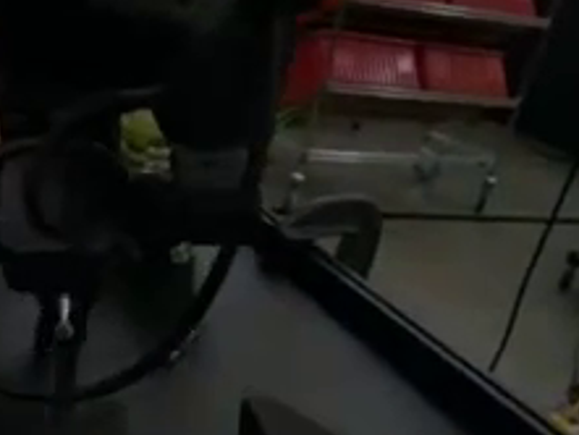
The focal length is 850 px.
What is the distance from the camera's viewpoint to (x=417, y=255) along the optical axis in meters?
3.258

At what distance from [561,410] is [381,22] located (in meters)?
1.731

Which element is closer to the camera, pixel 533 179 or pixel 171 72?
pixel 171 72

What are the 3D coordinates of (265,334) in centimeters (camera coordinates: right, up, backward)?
(-1.6, -7.0, -51.8)

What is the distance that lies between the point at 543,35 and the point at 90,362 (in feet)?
12.535

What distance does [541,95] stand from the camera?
402.6 centimetres

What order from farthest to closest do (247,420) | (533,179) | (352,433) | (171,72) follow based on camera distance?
(533,179), (352,433), (171,72), (247,420)

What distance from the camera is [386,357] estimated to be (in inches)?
21.04

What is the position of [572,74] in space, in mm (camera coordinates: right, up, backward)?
(1114, 573, -3899)

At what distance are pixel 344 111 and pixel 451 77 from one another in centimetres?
53.4

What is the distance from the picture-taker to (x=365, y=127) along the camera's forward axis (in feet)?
12.151

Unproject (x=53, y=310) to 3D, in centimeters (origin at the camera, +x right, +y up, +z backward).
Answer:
(-12.6, -5.0, -44.3)

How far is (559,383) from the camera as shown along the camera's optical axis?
8.413 ft

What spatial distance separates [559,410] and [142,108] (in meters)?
2.267

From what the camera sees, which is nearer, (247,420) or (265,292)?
(247,420)

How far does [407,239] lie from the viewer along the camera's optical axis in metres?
3.429

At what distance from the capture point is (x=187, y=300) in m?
0.527

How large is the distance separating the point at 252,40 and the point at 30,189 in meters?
0.109

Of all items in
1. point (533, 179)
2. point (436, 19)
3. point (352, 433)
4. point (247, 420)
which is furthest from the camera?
point (533, 179)

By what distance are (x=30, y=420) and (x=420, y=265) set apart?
2867 mm

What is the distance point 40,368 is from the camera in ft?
1.328

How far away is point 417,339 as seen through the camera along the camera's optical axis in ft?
1.739
